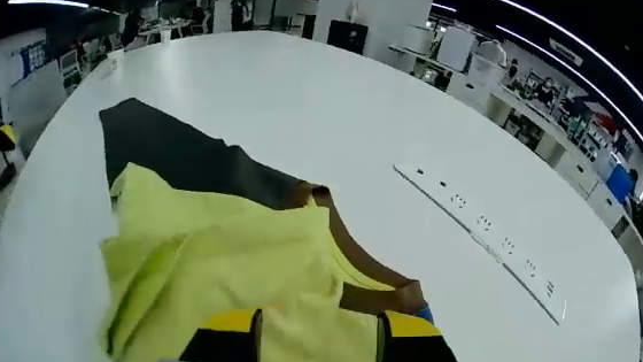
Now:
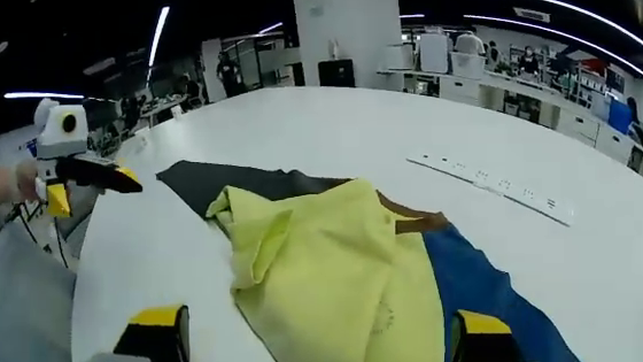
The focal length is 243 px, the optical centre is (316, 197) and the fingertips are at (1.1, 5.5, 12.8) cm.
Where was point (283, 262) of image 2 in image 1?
[162, 315]
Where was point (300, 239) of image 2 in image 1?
[189, 288]
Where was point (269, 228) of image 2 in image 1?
[146, 260]
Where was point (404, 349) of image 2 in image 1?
out of view
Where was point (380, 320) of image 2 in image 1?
out of view
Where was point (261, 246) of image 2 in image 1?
[130, 288]
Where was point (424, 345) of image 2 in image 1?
out of view
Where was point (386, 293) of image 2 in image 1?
out of view
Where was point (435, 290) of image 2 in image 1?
out of view
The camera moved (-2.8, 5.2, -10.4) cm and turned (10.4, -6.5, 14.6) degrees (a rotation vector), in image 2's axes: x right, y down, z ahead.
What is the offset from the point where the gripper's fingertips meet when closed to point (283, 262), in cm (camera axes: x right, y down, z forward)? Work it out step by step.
Match in image 1: (162, 315)
Lens distortion: too large to triangulate
Estimated depth ≈ 19.3 cm
Right of the camera ≈ -2.7 cm
Down from the camera ≈ 5.3 cm
Offset = (right, down, depth) - fingertips = (-2.7, 5.3, 19.3) - (1.1, 5.5, 12.8) = (-3.8, -0.2, 6.5) cm
Between the fingers? no
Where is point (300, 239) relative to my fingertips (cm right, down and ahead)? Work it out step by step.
Match in image 1: (189, 288)
Lens distortion: too large to triangulate
Estimated depth ≈ 21.7 cm
Right of the camera = (x - centre x) · depth / focal length = (300 - 316) · 21.7 / 243 = -1.4 cm
Down from the camera = (y - centre y) · depth / focal length = (239 - 197) · 21.7 / 243 = 3.8 cm
Offset = (right, down, depth) - fingertips = (-1.4, 3.8, 21.7) - (1.1, 5.5, 12.8) = (-2.5, -1.7, 8.9) cm
Between the fingers? no
